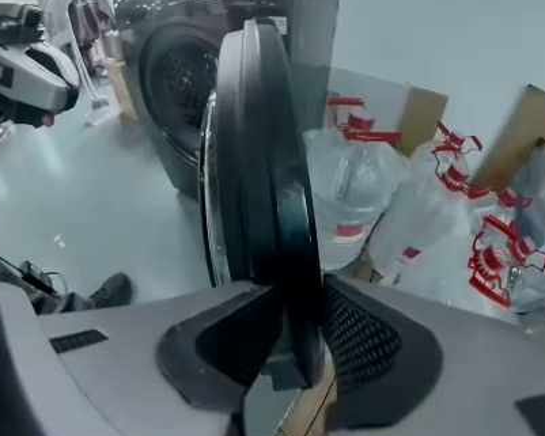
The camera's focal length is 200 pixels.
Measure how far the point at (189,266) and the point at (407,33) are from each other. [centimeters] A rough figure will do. Approximately 135 cm.
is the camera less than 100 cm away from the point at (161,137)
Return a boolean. True
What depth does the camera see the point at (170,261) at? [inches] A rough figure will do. Approximately 31 in.
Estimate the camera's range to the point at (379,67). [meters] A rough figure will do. Approximately 0.75 m.
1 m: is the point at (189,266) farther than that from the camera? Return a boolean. False
